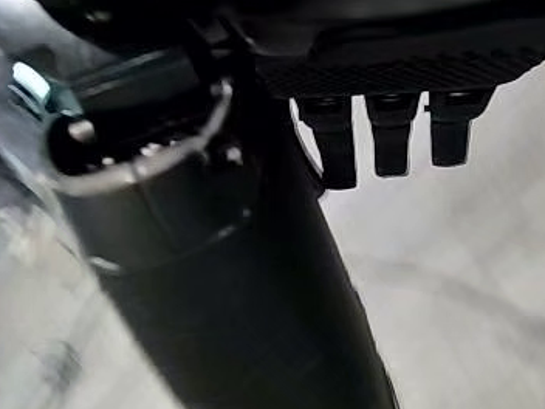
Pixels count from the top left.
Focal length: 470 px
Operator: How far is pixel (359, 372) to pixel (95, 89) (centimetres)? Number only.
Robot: 5.5
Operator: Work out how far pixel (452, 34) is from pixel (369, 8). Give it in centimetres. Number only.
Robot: 1.3
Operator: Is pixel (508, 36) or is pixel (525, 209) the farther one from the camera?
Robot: pixel (525, 209)
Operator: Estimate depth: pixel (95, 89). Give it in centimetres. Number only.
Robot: 5.9
